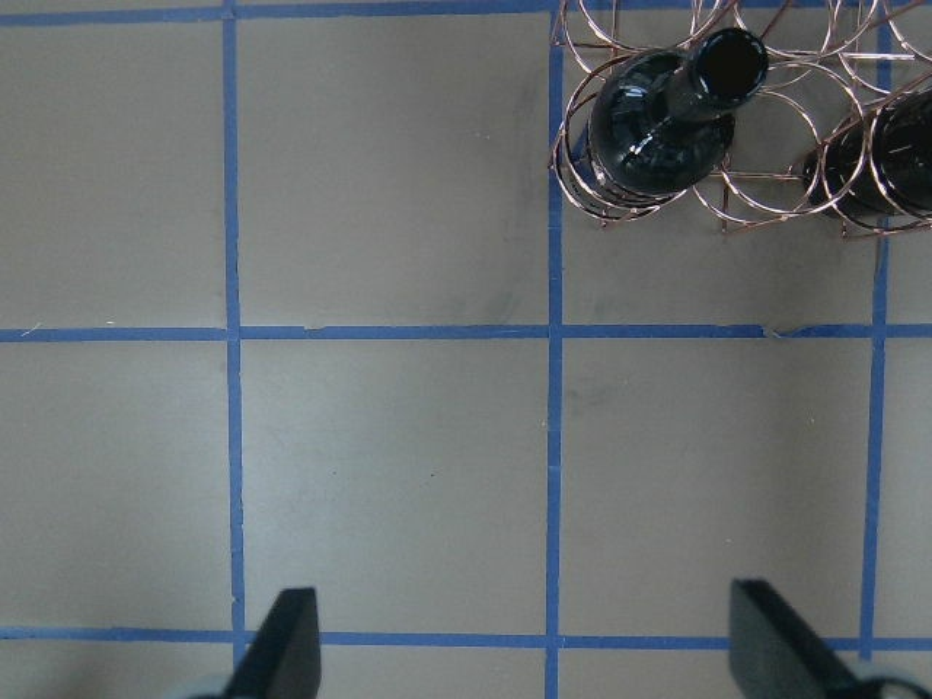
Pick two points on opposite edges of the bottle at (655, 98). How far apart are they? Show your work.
Physical span: about 6.7 cm
Edge pixels: (610, 74), (731, 139)
Span in the image = sqrt((731 - 610)^2 + (139 - 74)^2) = 137 px
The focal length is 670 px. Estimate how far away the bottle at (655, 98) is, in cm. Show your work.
Depth = focal length * physical span / span in the image = 670 * 6.7 / 137 = 32.8 cm
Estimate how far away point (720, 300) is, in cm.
49.8
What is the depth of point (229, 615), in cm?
52.8
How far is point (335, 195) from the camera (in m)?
0.504
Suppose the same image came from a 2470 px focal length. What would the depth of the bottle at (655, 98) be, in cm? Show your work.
Depth = focal length * physical span / span in the image = 2470 * 6.7 / 137 = 120.8 cm
